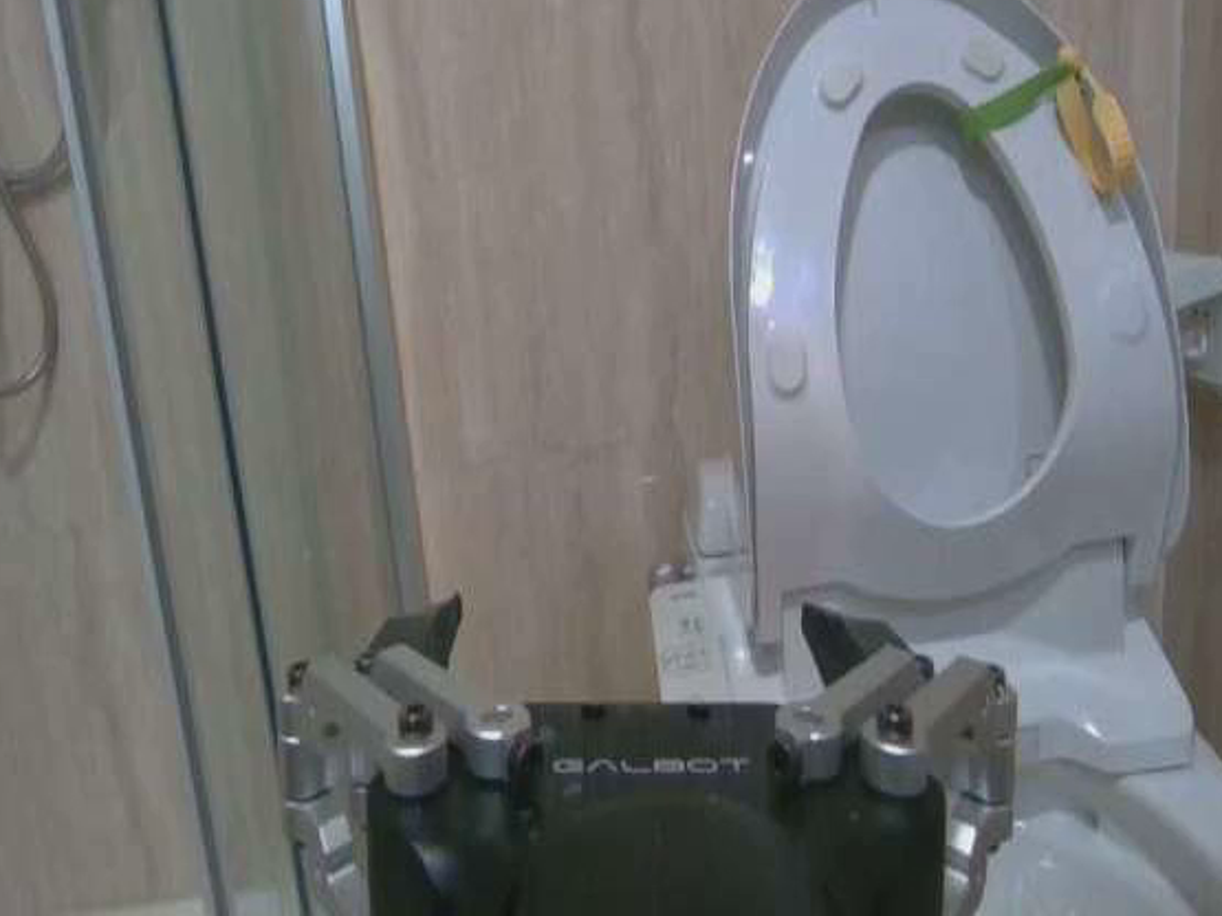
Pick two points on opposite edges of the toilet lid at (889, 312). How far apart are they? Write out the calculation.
Physical size ≈ 37.3 cm
Edge pixels: (734, 323), (1164, 294)
Apparent size = √((1164 − 734)² + (323 − 294)²) = 431 px
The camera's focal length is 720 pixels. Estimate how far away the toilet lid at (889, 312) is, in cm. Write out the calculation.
Depth = focal length × physical size / apparent size = 720 × 37.3 / 431 = 62.3 cm
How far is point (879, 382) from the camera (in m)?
0.688
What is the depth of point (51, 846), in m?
1.054
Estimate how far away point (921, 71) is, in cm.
65.3
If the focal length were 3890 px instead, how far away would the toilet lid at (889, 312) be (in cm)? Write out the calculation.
Depth = focal length × physical size / apparent size = 3890 × 37.3 / 431 = 336.7 cm
